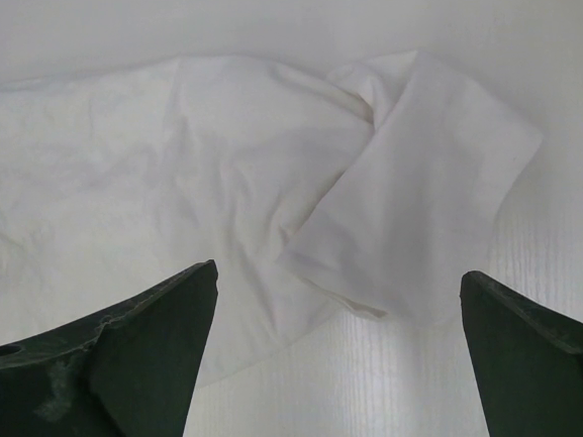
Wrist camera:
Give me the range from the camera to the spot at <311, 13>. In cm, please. Depth: 30.6cm.
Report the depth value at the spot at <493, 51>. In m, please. 0.270m, roughly.
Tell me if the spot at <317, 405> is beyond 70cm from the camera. No.
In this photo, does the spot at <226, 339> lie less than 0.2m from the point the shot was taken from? No.
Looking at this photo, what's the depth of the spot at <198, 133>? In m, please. 0.321m from the camera.
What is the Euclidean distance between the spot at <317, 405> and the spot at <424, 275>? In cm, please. The distance is about 11.0cm.
